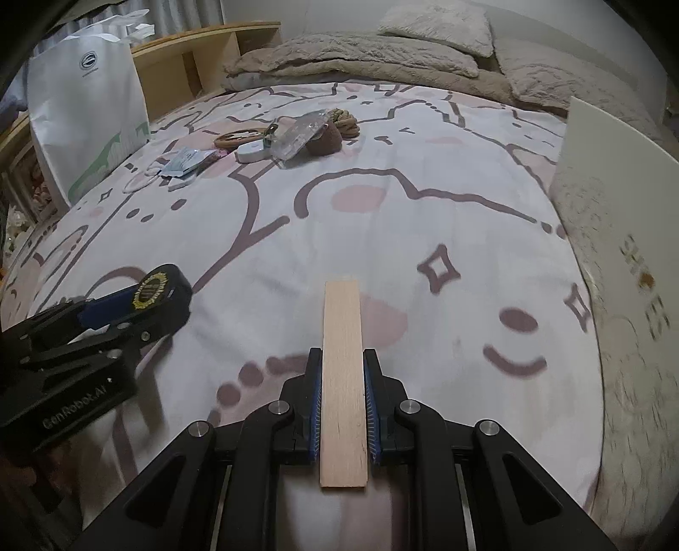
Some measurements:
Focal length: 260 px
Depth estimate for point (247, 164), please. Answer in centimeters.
28.1 cm

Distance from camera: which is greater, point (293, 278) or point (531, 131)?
point (531, 131)

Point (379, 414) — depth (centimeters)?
7.7 cm

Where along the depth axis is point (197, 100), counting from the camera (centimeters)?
60.5 cm

